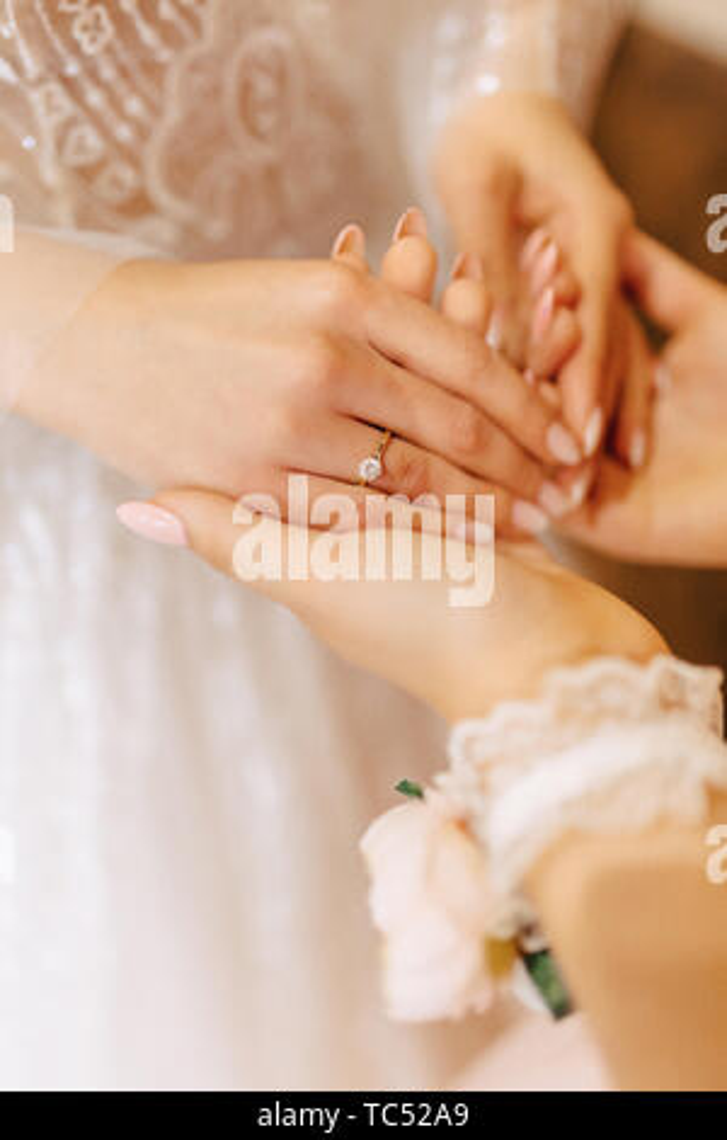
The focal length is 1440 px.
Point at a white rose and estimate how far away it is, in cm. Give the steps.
Pixel: (430, 910)
Endpoints: (415, 801), (442, 1017)
Span in the image = sqrt((442 - 415)^2 + (1017 - 801)^2) = 218 px
Real span ≈ 6.0 cm
Distance from the camera = focal length * real span / span in the image = 1440 * 6.0 / 218 = 39.6 cm
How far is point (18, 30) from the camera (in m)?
0.453
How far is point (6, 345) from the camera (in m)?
0.466
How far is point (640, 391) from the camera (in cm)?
57.2
